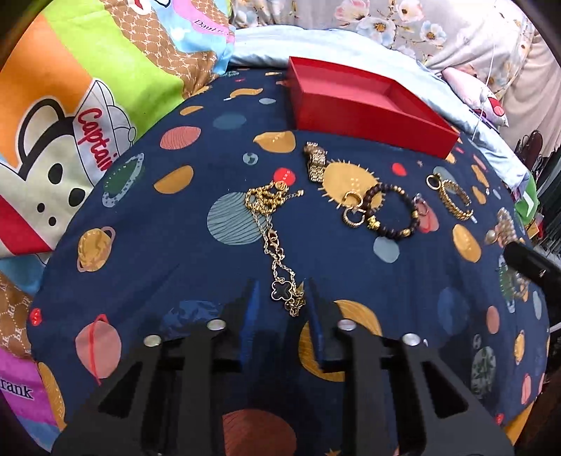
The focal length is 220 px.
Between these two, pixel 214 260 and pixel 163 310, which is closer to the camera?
pixel 163 310

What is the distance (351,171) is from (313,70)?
297 millimetres

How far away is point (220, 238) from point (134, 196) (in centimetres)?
9.2

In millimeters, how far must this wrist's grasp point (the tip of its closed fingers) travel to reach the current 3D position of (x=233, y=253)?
37

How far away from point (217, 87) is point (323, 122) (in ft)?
0.727

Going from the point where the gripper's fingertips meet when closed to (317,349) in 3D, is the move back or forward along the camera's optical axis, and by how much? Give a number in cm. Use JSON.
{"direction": "back", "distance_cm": 5.9}

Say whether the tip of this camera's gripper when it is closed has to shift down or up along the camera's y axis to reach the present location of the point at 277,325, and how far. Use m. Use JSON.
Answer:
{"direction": "down", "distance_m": 0.021}

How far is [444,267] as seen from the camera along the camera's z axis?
0.149 metres

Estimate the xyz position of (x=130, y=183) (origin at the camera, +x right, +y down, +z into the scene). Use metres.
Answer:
(-0.141, -0.041, 0.163)

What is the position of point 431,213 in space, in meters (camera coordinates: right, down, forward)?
(0.157, -0.015, 0.184)

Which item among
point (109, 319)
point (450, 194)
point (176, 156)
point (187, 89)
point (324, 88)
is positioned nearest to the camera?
point (109, 319)

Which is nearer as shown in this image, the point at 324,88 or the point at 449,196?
the point at 449,196

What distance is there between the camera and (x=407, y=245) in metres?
0.158

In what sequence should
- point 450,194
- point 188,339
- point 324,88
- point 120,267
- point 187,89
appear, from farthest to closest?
point 324,88 → point 187,89 → point 450,194 → point 120,267 → point 188,339

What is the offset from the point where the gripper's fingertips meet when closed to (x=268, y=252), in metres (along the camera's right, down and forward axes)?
(-0.008, -0.019, 0.012)

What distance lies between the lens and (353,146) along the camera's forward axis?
22.7 cm

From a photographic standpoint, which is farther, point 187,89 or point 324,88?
point 324,88

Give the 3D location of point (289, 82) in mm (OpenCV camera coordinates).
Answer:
(15, -238, 297)

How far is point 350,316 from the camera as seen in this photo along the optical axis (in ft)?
0.401

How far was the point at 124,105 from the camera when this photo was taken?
168 millimetres

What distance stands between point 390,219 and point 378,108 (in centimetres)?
13.0

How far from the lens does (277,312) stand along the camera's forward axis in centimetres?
12.0

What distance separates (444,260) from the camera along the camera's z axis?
153 mm

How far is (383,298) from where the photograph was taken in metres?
0.131

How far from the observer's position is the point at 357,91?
0.361m

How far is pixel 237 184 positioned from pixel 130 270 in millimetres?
108

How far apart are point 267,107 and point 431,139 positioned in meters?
0.232
